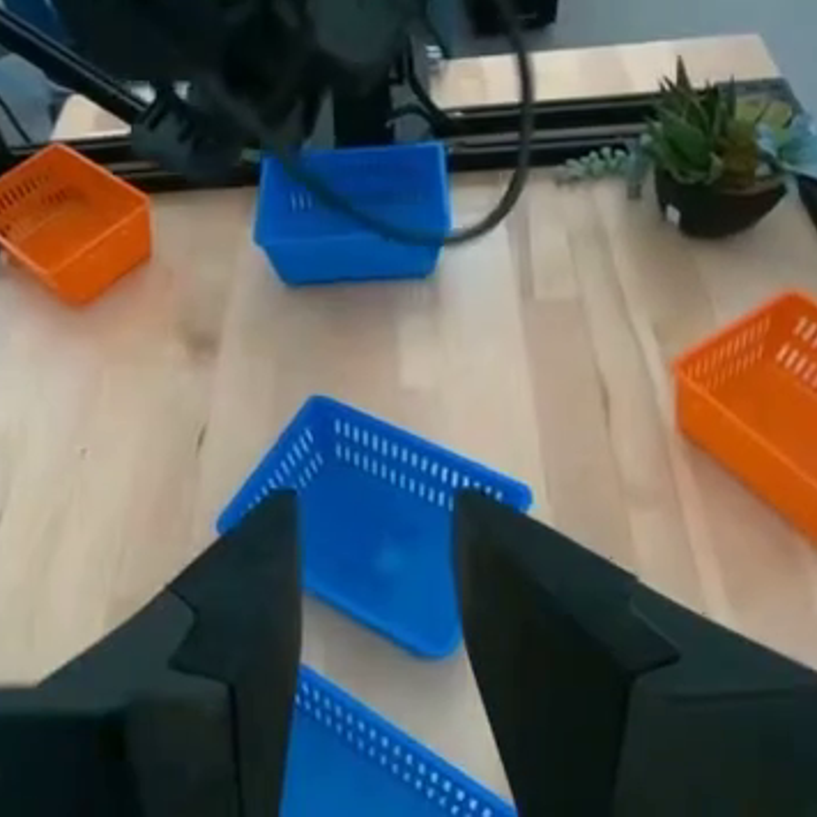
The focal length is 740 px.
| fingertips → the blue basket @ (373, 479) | 399 millimetres. |
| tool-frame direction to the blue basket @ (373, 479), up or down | Down. |
